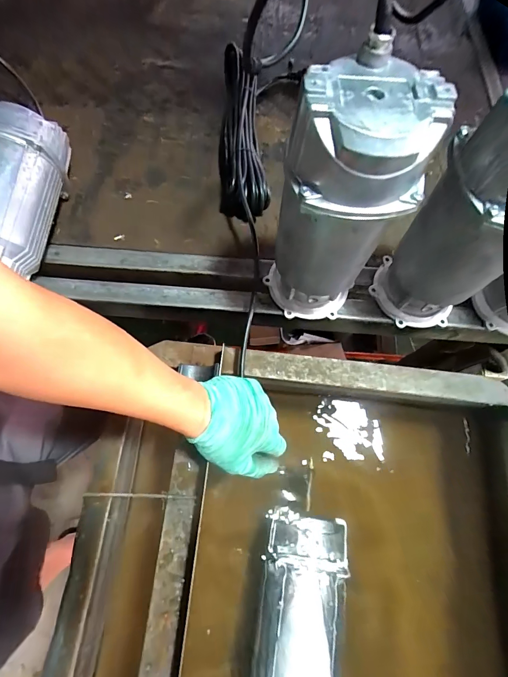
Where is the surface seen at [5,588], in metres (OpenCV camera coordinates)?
(-0.318, 0.321, 0.425)

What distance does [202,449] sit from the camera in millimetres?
378

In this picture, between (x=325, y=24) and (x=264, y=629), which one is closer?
(x=264, y=629)

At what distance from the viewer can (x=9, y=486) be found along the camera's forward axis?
0.417 metres

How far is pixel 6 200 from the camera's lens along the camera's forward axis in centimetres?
44.8

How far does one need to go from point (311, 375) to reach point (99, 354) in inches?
12.32

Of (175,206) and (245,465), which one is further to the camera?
(175,206)

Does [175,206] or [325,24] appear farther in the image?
[325,24]

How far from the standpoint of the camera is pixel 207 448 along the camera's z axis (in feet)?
1.230

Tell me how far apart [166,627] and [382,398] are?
1.379 feet

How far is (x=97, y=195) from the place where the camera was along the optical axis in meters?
0.600

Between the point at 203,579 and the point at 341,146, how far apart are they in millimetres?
631

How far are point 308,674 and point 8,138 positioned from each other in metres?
0.825

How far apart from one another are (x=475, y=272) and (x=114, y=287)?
49.5 centimetres

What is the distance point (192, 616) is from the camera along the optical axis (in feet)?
1.720

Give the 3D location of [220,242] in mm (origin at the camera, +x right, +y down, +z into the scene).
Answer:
(-57, -165, 568)

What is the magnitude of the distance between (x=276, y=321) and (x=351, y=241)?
0.211 metres

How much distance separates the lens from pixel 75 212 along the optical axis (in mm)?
586

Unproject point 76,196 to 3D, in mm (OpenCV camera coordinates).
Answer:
(-316, -253, 591)

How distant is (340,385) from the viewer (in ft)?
1.598

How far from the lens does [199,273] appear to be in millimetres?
546

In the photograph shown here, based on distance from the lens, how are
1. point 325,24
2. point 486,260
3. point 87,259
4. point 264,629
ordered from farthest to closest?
point 325,24
point 87,259
point 264,629
point 486,260

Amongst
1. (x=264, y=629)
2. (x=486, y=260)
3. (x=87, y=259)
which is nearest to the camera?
(x=486, y=260)
